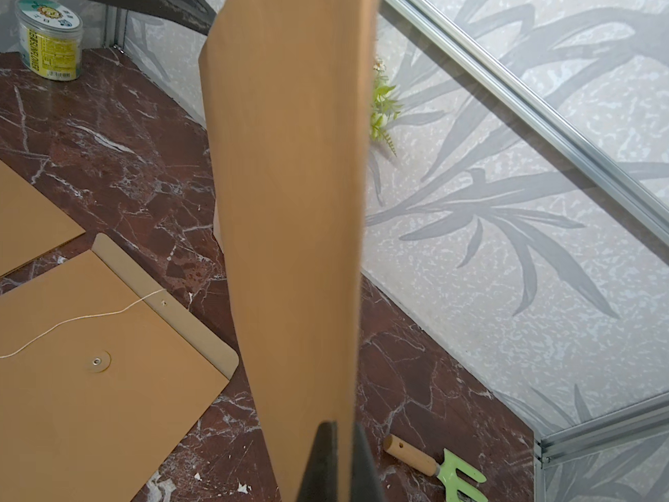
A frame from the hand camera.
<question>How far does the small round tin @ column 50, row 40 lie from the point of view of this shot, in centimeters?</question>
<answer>That's 53.9 cm.</answer>
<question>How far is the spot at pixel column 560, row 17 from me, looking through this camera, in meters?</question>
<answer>Close to 0.427 m.</answer>
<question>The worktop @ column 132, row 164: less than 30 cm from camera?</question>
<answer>Nope</answer>
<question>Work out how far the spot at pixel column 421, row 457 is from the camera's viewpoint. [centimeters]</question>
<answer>Depth: 49.7 cm.</answer>
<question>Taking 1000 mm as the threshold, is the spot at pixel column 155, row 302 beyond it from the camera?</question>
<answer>Nope</answer>
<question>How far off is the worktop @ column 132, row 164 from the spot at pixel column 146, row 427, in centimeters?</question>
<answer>It comes to 38.4 cm.</answer>
